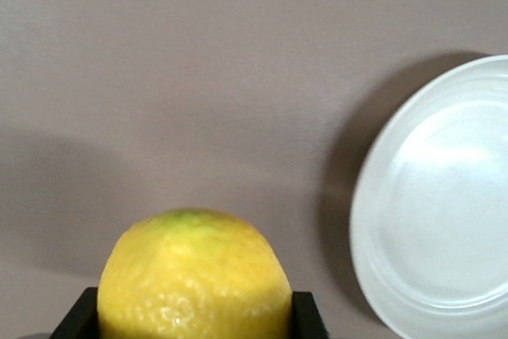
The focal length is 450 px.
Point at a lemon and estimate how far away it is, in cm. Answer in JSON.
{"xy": [196, 295], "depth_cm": 12.9}
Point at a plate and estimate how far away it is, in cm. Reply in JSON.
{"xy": [472, 217], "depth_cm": 30.1}
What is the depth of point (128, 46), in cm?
25.3
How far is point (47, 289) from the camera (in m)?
0.272
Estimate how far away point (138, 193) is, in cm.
27.0
